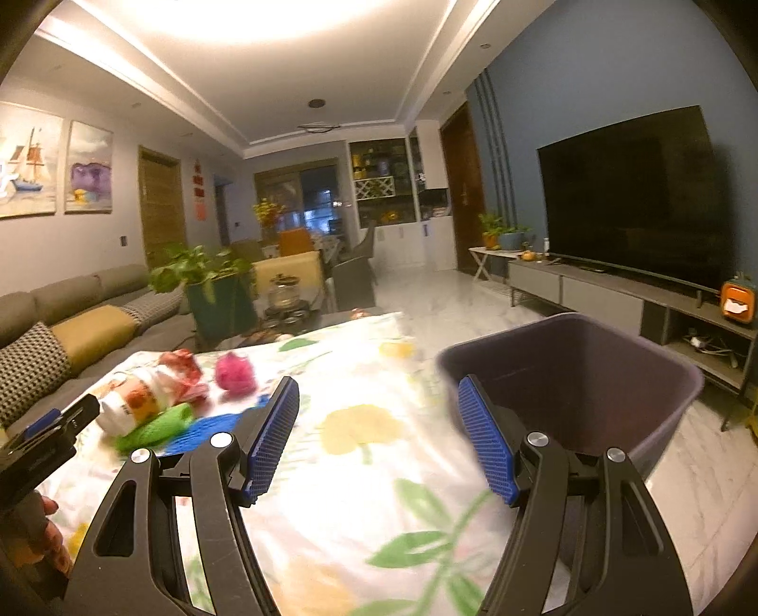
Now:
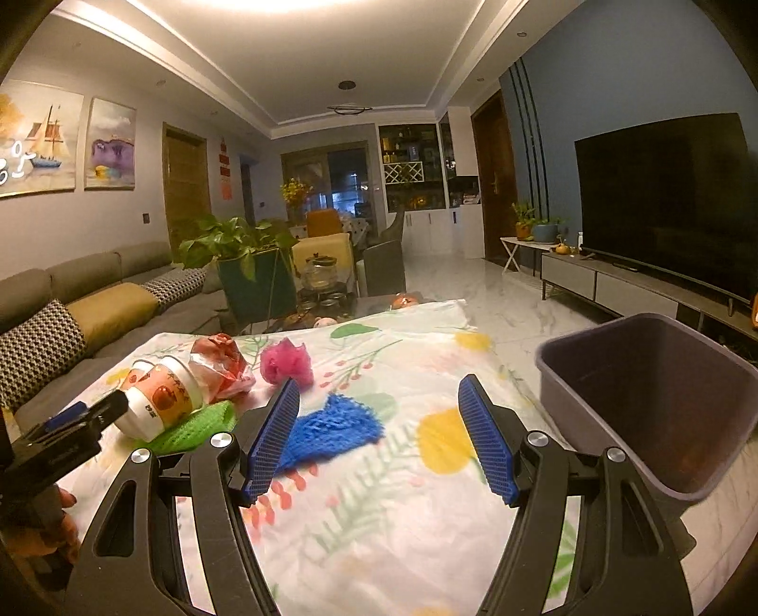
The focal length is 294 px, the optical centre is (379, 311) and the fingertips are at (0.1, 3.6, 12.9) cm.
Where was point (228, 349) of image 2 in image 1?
[187, 361]
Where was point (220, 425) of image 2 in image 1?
[178, 422]
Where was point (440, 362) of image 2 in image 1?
[362, 369]
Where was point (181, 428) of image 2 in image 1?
[150, 424]
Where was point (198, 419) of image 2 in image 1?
[163, 417]
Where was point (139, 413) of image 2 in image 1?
[116, 412]
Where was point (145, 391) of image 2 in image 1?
[121, 393]
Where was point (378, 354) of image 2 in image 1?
[310, 363]
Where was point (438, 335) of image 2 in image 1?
[368, 345]
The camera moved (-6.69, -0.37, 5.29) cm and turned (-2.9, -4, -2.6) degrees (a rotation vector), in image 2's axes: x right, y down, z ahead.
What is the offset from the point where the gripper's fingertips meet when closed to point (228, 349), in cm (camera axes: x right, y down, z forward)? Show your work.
Match in image 1: (187, 361)
Lens distortion: too large to triangulate
Depth ≈ 28.9 cm
Right of the camera ≈ -16.5 cm
Down from the camera ≈ 4.2 cm
From the fingertips = (right, down, depth) − fingertips = (-16.5, 4.2, 28.9) − (0.1, 3.6, 12.9) = (-16.6, 0.6, 16.0) cm
Between the fingers? no
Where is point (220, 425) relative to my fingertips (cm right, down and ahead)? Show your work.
Match in image 1: (178, 422)
Lens distortion: too large to triangulate
Depth ≈ 22.9 cm
Right of the camera ≈ -14.8 cm
Down from the camera ≈ 10.6 cm
From the fingertips = (right, down, depth) − fingertips = (-14.8, 10.6, 22.9) − (0.1, 3.6, 12.9) = (-14.9, 7.0, 10.0) cm
Between the fingers? no
